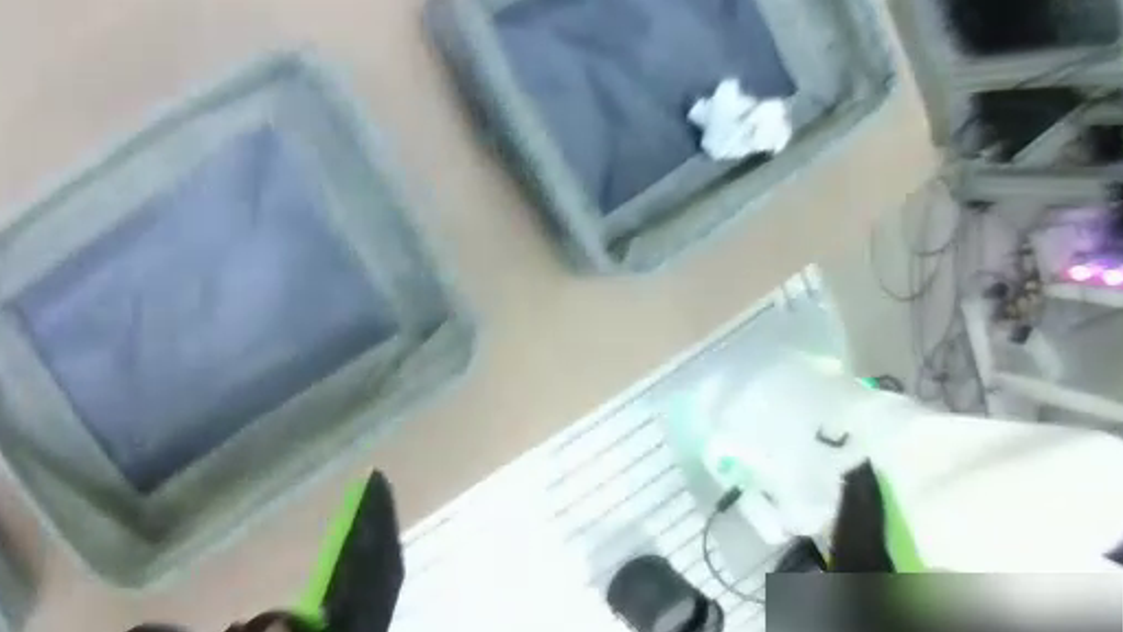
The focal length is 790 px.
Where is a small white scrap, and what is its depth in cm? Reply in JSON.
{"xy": [742, 128], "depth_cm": 56.1}
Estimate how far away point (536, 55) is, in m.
0.521
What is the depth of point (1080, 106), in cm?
173.9
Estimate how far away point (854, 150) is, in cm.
64.8
